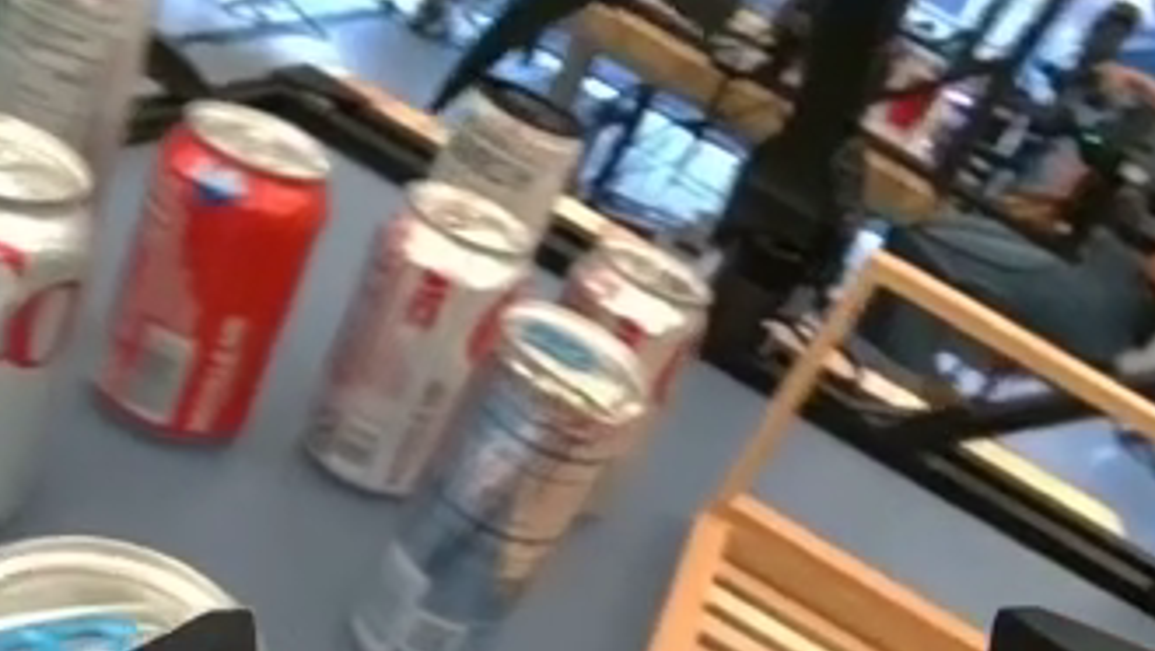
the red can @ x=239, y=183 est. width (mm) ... 60
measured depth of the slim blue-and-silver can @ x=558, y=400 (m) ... 0.341
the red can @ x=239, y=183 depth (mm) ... 391
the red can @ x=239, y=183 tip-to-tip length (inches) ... 5.0
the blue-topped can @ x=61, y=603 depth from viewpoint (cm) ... 18.6
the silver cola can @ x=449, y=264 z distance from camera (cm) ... 42.9
